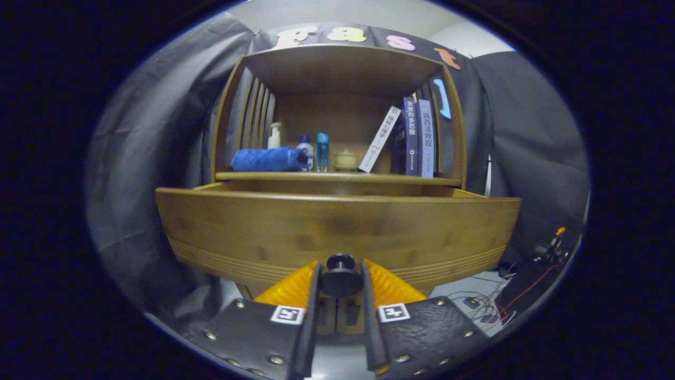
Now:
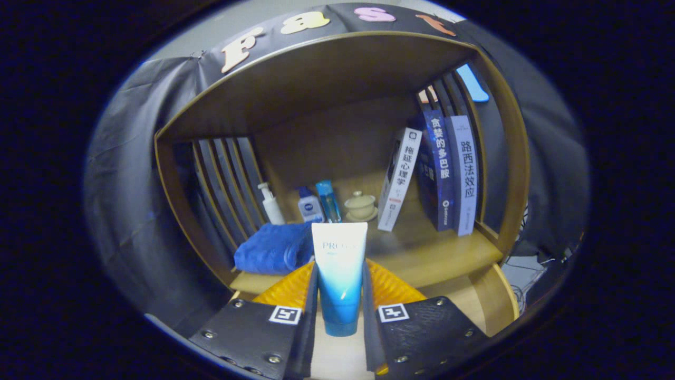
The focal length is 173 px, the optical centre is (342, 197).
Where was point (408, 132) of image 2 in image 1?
[392, 108]
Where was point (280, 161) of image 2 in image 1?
[291, 119]
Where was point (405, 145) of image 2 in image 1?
[388, 115]
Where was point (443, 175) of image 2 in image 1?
[411, 132]
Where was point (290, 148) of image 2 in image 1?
[304, 112]
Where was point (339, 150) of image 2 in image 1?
[339, 122]
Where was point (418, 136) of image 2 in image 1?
[398, 112]
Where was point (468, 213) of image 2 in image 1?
[428, 158]
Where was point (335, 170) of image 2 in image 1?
[331, 135]
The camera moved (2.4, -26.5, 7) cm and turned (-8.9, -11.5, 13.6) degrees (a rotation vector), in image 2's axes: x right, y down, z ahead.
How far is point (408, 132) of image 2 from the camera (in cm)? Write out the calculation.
In image 1: (392, 108)
Lens distortion: too large to triangulate
Depth ≈ 28.6 cm
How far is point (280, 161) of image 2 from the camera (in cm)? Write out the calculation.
In image 1: (291, 119)
Lens distortion: too large to triangulate
Depth ≈ 49.4 cm
